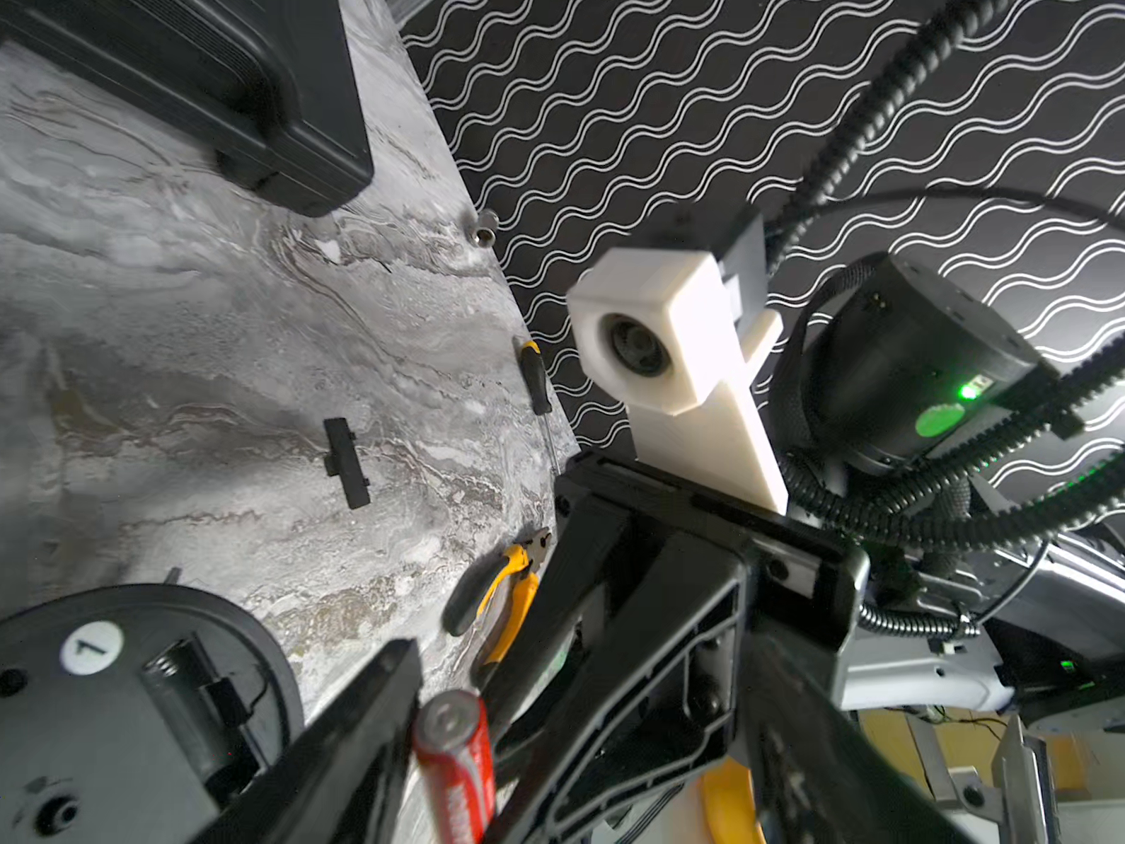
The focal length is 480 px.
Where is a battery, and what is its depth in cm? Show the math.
Pixel: (449, 724)
Opposite edges: (421, 773), (492, 762)
Size in the image = sqrt((492 - 421)^2 + (773 - 762)^2) = 72 px
Physical size ≈ 1.3 cm
Distance = focal length * physical size / size in the image = 480 * 1.3 / 72 = 8.7 cm
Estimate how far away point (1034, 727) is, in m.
0.308
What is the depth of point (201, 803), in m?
0.149
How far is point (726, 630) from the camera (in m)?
0.134
